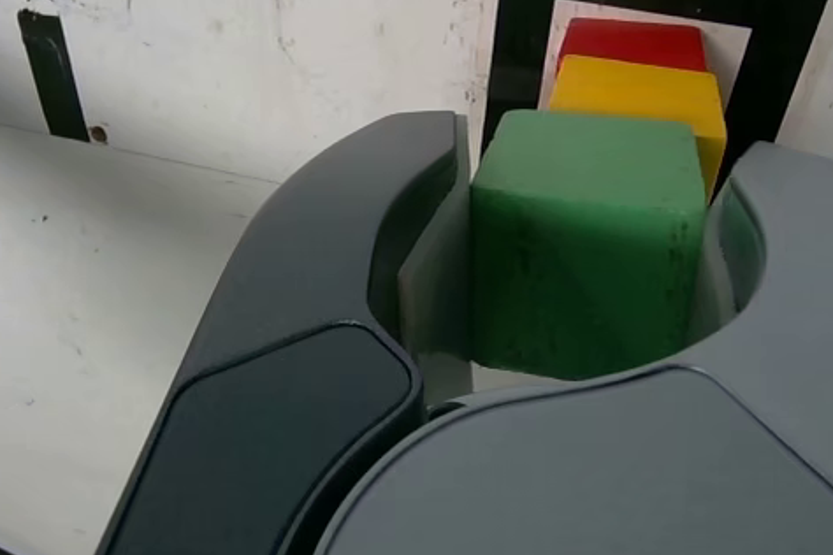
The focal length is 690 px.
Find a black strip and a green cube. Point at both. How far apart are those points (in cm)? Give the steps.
Black strip: pixel (43, 37), depth ≈ 27.3 cm
Green cube: pixel (586, 201), depth ≈ 10.7 cm
Difference across the image ≈ 19.6 cm
Depth difference = 27.3 - 10.7 = 16.6 cm
Distance = √(difference across the image² + depth difference²) = √(19.6² + 16.6²) = 25.7 cm
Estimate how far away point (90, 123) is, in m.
0.291
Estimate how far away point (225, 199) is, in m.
0.294
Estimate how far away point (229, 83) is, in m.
0.263
